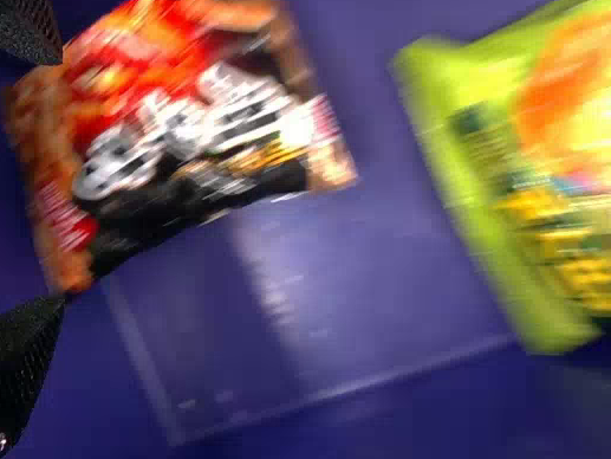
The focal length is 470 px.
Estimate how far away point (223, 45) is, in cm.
26.3
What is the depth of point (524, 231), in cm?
23.3
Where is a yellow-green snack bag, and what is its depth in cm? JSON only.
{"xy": [557, 169], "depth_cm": 21.9}
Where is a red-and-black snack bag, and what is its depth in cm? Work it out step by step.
Location: (184, 111)
Edge pixels: (112, 10), (201, 223)
Apparent size = √((201 − 112)² + (223 − 10)²) = 231 px
Real size ≈ 14.3 cm
Depth = focal length × real size ÷ apparent size = 470 × 14.3 ÷ 231 = 29.1 cm
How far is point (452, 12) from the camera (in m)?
0.260
